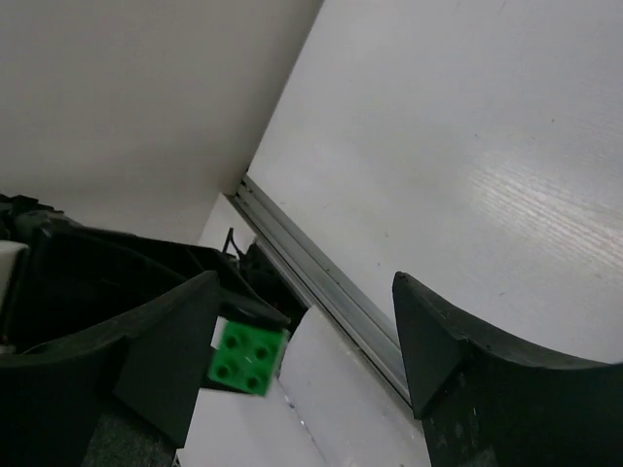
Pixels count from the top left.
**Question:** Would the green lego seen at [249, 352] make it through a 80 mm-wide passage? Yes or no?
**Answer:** Yes

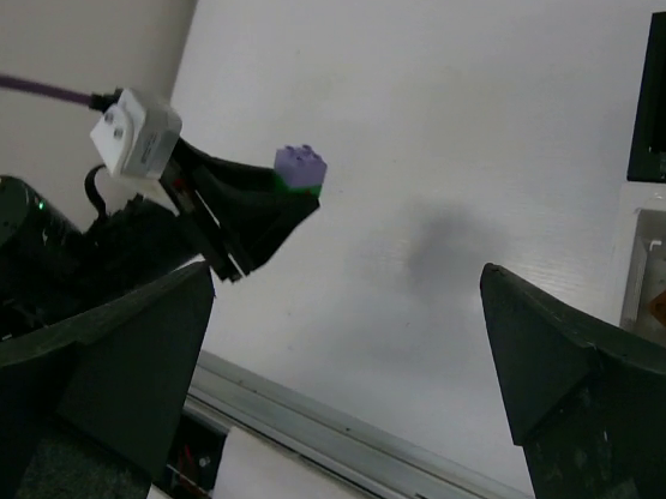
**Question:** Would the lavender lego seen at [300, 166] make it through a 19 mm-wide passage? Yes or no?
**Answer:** No

